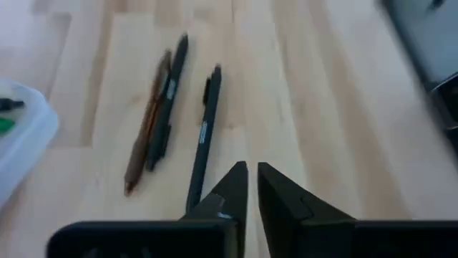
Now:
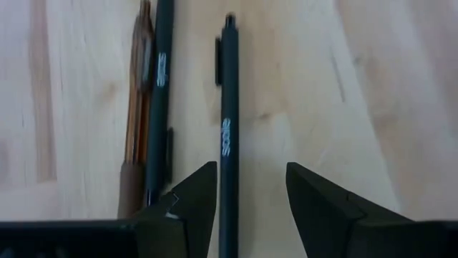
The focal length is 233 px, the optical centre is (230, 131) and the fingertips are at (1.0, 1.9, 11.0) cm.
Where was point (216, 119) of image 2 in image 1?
[199, 123]
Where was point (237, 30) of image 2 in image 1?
[221, 75]
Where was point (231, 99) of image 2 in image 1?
[210, 113]
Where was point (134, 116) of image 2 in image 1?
[149, 113]
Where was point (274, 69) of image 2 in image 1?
[240, 101]
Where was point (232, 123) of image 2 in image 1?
[208, 126]
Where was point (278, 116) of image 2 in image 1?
[238, 128]
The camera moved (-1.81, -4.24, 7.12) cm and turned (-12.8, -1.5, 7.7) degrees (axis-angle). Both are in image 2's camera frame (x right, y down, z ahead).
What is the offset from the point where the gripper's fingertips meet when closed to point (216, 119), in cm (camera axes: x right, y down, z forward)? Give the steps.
Match in image 1: (199, 123)
Lens distortion: small
Without the rotation = (199, 123) rotated by (12.8, 1.5, -7.7) degrees = (200, 74)
Disparity in y = 74 − 119 = -45 px
Pixels from centre = 74 − 131 = -57 px
Depth = (focal length × move down − pixels from centre × move ahead) ÷ disparity = (233 × (-4.24) − (-57) × 7.12) ÷ (-45) = (-987.92 − (-405.84)) ÷ (-45) = -582.08 ÷ (-45) = 12.9 cm
Right of the camera = (x − centre x) × depth ÷ focal length = (216 − 230) × 12.9 ÷ 233 = -0.8 cm
Down from the camera = (y − centre y) × depth ÷ focal length = (119 − 131) × 12.9 ÷ 233 = -0.7 cm
Offset = (right, down, depth) − fingertips = (-0.8, -0.7, 12.9) − (1.0, 1.9, 11.0) = (-1.8, -2.6, 1.9) cm
Would closing now pinch that exact spot? no
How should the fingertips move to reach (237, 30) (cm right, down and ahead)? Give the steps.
Match in image 1: (221, 75)
Lens distortion: small
Without the rotation = (221, 75) rotated by (12.8, 1.5, -7.7) degrees = (215, 18)
Disparity in x = 215 − 237 = -22 px
Pixels from centre = 215 − 230 = -15 px
Depth = (focal length × move right − pixels from centre × move ahead) ÷ disparity = (233 × (-1.81) − (-15) × 7.12) ÷ (-22) = (-421.73 − (-106.8)) ÷ (-22) = -314.93 ÷ (-22) = 14.3 cm
Right of the camera = (x − centre x) × depth ÷ focal length = (237 − 230) × 14.3 ÷ 233 = 0.4 cm
Down from the camera = (y − centre y) × depth ÷ focal length = (30 − 131) × 14.3 ÷ 233 = -6.2 cm
Offset = (right, down, depth) − fingertips = (0.4, -6.2, 14.3) − (1.0, 1.9, 11.0) = (-0.6, -8.1, 3.3) cm
Would closing now pinch that exact spot? no
